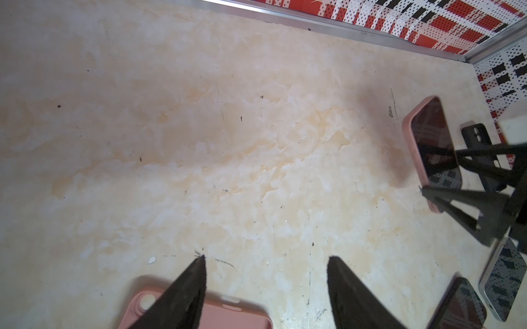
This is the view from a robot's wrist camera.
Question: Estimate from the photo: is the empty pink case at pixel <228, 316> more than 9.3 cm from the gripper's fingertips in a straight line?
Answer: Yes

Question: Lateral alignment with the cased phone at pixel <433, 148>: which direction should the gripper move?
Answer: Right

